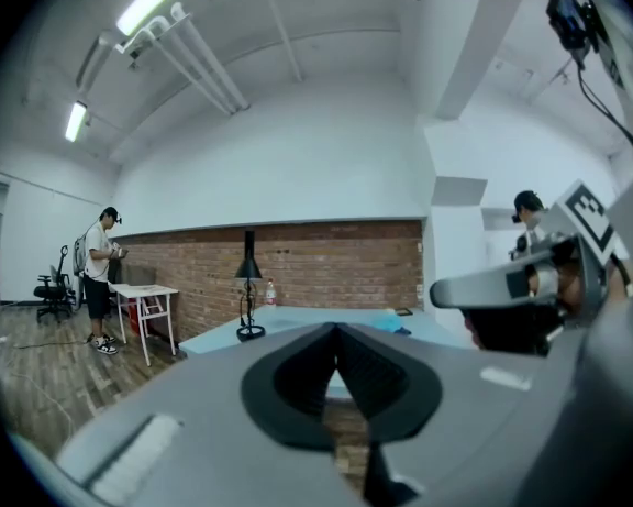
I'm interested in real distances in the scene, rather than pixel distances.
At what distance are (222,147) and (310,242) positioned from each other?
135.9cm

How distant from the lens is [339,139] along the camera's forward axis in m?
1.157

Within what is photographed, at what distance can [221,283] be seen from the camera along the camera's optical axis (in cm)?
148.1

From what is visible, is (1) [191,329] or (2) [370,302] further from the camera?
(1) [191,329]

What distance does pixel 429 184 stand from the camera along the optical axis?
89.7 centimetres

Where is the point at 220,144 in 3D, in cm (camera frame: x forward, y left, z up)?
(142.6, 102.9, 112.4)

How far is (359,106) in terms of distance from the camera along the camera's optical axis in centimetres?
113.3

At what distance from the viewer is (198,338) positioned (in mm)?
673

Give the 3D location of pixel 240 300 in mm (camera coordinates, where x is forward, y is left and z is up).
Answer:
(1426, 694, -430)

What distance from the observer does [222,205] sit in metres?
1.354

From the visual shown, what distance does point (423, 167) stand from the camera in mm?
935

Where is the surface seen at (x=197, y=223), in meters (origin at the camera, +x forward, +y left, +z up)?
(1.414, 1.151, 0.274)

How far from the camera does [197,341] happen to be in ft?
2.105

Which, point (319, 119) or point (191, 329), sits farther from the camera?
point (191, 329)

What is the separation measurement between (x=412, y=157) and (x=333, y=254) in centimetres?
97.6

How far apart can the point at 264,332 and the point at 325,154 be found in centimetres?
128.1

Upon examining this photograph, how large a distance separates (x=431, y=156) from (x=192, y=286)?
7.844 feet

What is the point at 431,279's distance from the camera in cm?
96.8

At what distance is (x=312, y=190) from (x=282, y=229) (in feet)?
1.320

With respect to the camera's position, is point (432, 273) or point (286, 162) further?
point (286, 162)

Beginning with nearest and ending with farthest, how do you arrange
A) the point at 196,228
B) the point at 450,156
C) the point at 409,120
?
the point at 450,156
the point at 409,120
the point at 196,228

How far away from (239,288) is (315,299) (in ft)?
2.344

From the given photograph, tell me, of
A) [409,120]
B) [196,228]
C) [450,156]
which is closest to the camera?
[450,156]
